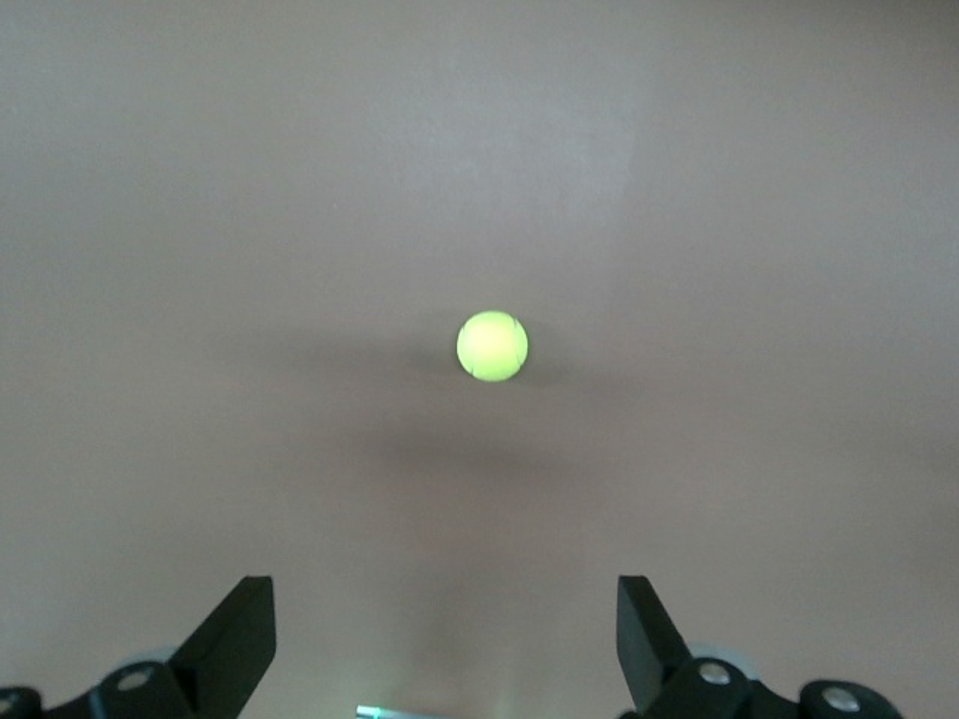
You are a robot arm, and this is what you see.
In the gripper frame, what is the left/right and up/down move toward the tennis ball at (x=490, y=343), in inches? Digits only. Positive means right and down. [+0.6, -2.0]
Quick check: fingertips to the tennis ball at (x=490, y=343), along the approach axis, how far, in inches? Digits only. 13.9
